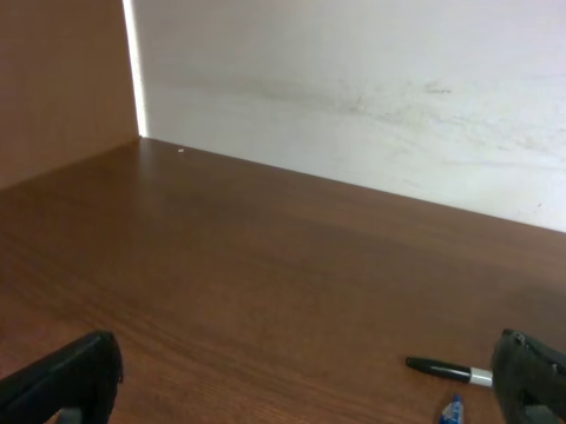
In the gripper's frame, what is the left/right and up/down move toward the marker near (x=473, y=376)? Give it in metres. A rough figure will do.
0.13m right, 0.18m down
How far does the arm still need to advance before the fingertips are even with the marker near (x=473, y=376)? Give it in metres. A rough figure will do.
0.15m
